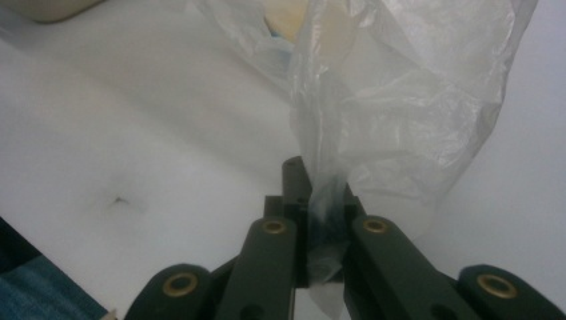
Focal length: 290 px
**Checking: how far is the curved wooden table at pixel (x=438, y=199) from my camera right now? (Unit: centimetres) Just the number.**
Curved wooden table not visible

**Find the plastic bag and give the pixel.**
(x=413, y=100)

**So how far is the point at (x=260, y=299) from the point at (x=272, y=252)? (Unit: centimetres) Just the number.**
1.3

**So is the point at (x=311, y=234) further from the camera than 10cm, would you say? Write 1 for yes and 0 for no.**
0

